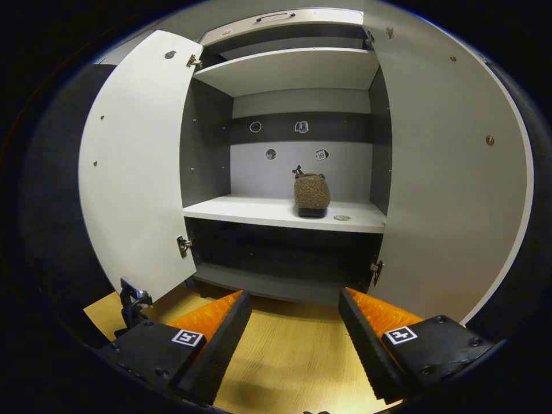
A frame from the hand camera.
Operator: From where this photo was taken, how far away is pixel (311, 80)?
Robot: 17.8 in
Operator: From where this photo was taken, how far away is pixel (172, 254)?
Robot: 15.1 in
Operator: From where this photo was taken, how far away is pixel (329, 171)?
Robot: 22.0 in
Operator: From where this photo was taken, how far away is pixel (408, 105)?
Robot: 6.5 in
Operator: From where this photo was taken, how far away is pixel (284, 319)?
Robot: 16.1 in
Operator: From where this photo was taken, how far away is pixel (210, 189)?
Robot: 21.8 in
